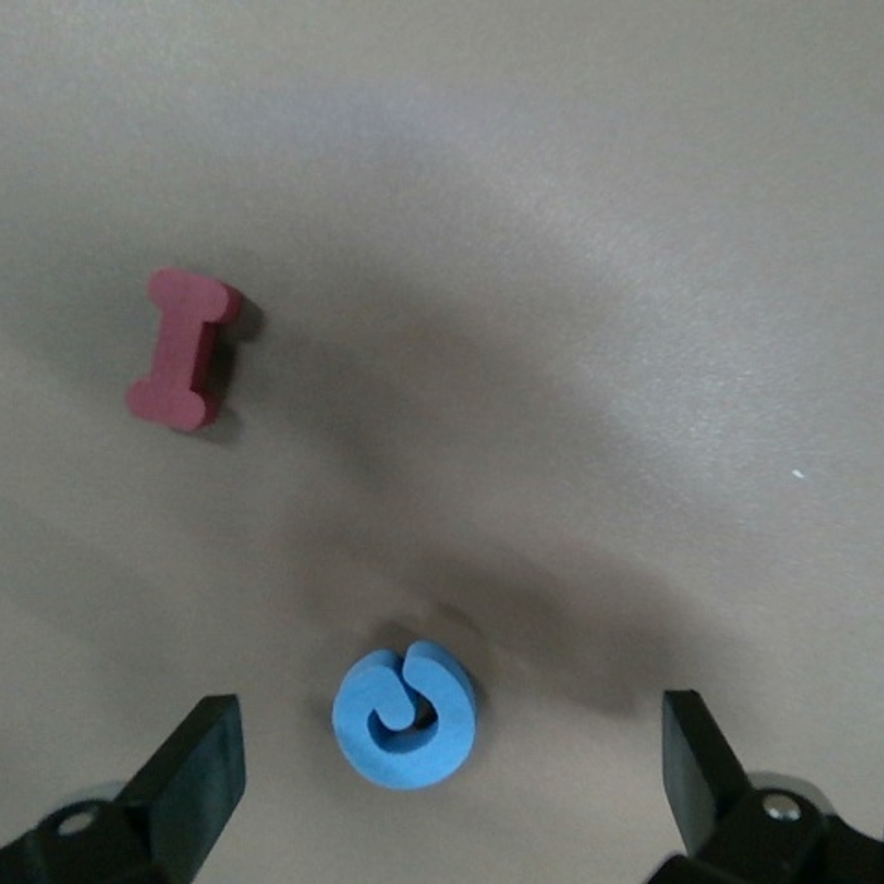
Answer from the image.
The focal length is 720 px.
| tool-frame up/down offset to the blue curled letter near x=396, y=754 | 0.5 cm down |
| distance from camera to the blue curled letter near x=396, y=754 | 15.2 cm |
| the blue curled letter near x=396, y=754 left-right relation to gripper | Left |
